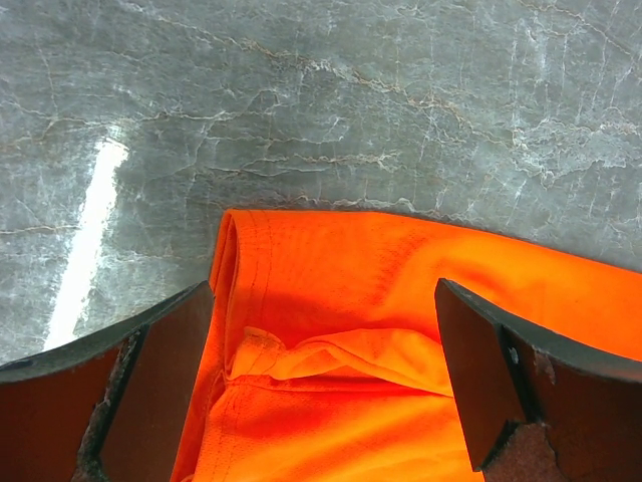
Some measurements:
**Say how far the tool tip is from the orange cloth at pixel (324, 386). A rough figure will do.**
about 3 inches

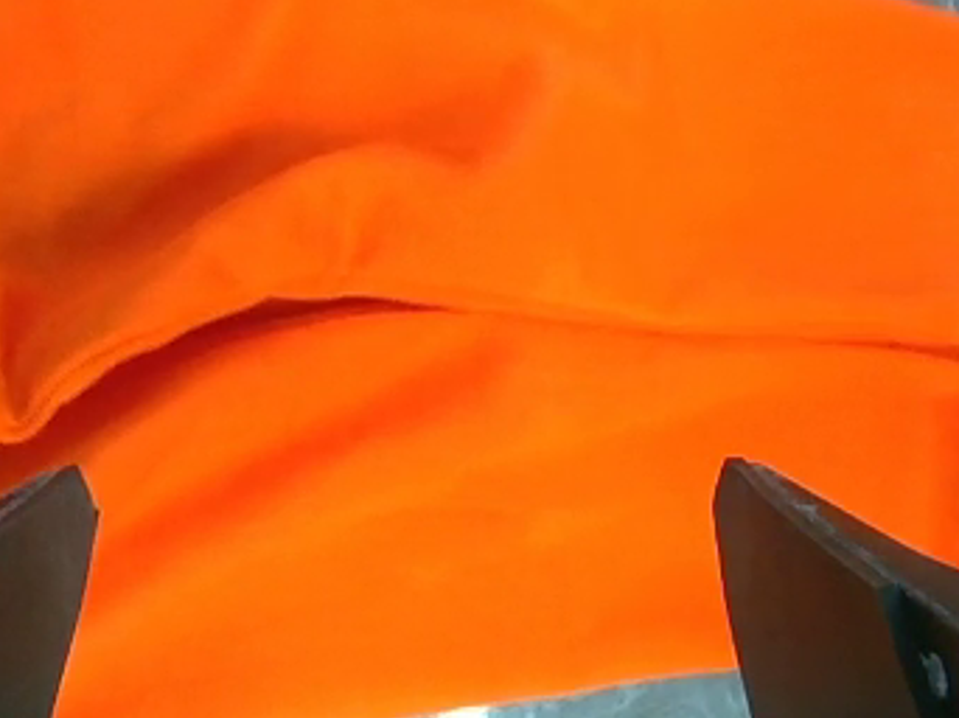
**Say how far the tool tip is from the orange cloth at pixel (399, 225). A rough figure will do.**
about 4 inches

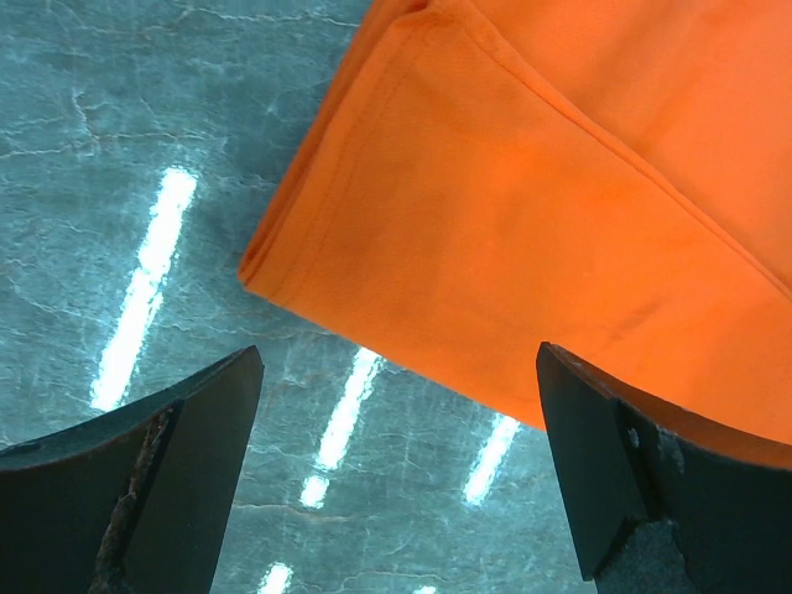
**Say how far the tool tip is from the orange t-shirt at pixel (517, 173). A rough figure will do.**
about 4 inches

